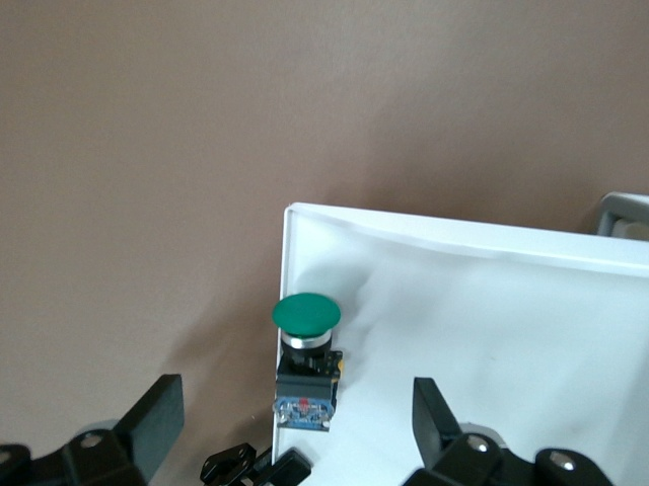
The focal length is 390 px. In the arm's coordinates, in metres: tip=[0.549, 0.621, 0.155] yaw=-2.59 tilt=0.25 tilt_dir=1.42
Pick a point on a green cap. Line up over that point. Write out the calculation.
Green cap: at (302, 314)
Where the gripper would land: (334, 286)
Offset right in the image ≈ -0.017 m
Offset up in the image ≈ -0.009 m
Image right, in the arm's axes = (cos(yaw), sin(yaw)) = (cos(-2.59), sin(-2.59)) = (-0.852, -0.524)
Image up, in the arm's axes = (-sin(yaw), cos(yaw)) = (0.524, -0.852)
Move = offset right × image right + offset up × image up = -0.017 × (-0.852, -0.524) + (-0.009) × (0.524, -0.852) = (0.010, 0.017) m
Goal = tip + move = (0.549, 0.621) + (0.010, 0.017) = (0.559, 0.638) m
Distance to move = √(0.010² + 0.017²) = 0.01972 m
Lined up already (within 0.02 m)? 0.01972 < 0.02, so yes
